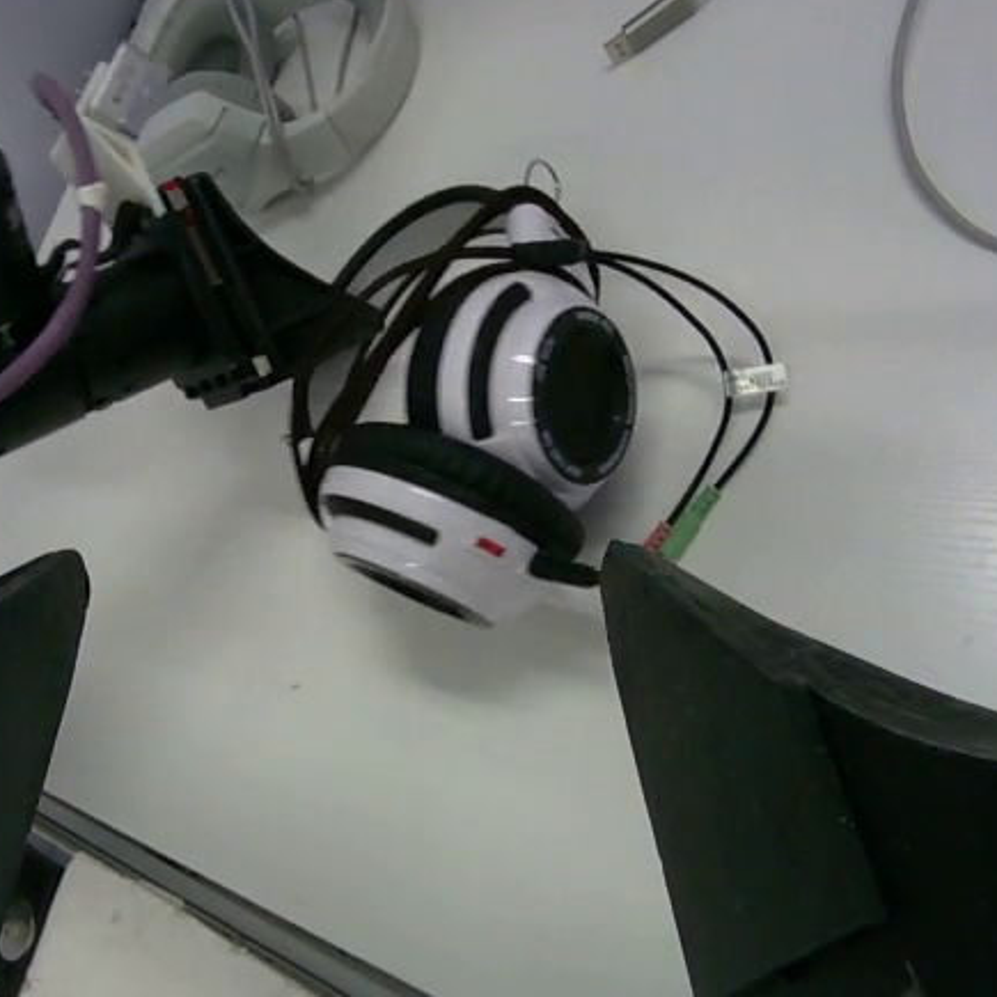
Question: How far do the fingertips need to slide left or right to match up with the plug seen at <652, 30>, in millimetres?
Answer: right by 151mm

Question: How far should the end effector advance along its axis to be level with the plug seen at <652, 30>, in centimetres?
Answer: 38.5cm

